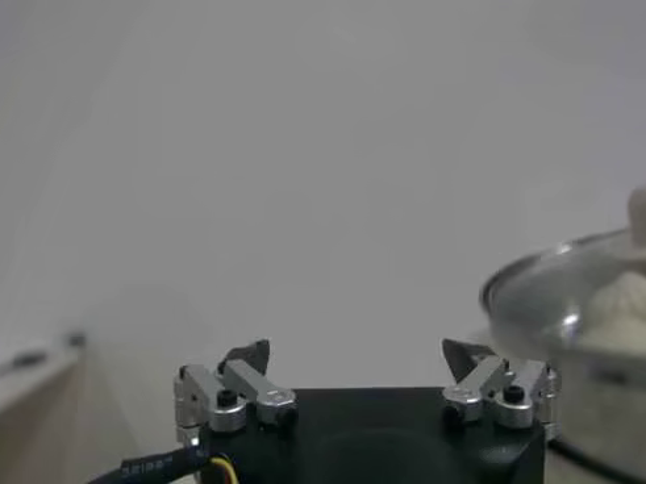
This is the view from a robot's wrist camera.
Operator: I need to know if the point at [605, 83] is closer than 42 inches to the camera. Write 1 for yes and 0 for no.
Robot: 1
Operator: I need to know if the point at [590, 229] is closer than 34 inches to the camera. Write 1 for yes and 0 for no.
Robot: 1
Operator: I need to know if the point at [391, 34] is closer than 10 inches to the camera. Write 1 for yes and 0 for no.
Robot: 0
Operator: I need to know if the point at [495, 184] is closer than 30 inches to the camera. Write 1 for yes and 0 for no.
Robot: 1
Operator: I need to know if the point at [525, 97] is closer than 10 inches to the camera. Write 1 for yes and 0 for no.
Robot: 0
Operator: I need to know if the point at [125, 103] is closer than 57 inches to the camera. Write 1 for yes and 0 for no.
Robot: 1
